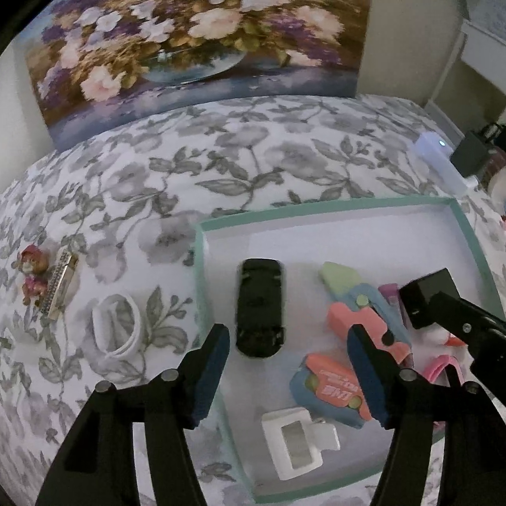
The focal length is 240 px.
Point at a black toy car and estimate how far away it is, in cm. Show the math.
Position in the image: (259, 308)
Opposite edges: (259, 258), (260, 358)
Apparent span = √((260 − 259)² + (358 − 258)²) = 100 px
True span ≈ 7.5 cm
Distance = focal length × true span / apparent span = 240 × 7.5 / 100 = 18.0 cm
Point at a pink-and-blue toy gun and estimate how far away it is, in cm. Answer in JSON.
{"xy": [366, 315], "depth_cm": 17.6}
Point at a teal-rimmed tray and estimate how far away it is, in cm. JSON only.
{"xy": [200, 280], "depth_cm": 17.3}
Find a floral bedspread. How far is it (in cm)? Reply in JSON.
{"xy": [229, 156], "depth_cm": 26.1}
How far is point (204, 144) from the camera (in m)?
0.269
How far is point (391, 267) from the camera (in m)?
0.218
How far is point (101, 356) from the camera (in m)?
0.163
